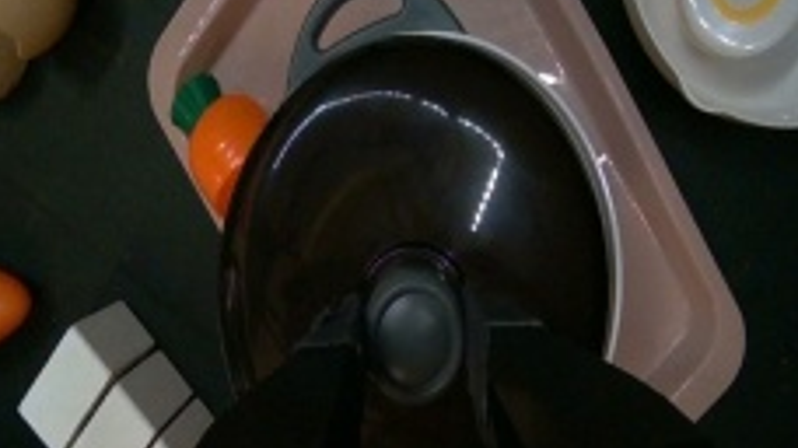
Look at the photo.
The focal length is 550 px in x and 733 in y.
width of the white block at column 106, row 344 more than 0.01m?
(A) Yes
(B) No
A
left or right: which way must the white block at column 106, row 344 shift to be centred horizontally in the frame?
(A) right
(B) left
A
